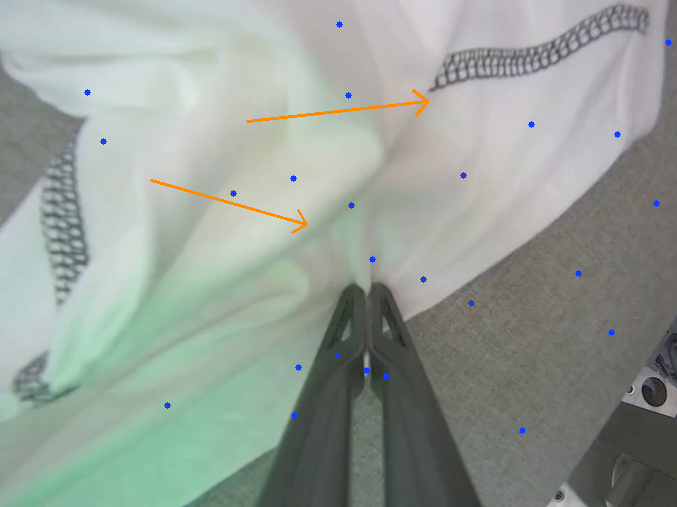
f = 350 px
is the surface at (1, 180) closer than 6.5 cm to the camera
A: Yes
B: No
B

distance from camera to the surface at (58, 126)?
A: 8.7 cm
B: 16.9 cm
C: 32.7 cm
A

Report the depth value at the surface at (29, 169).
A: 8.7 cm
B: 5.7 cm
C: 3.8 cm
A

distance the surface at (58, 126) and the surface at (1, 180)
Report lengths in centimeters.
1.9 cm

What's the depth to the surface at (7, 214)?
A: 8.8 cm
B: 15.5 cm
A

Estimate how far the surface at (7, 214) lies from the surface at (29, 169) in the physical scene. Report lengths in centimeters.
1.2 cm

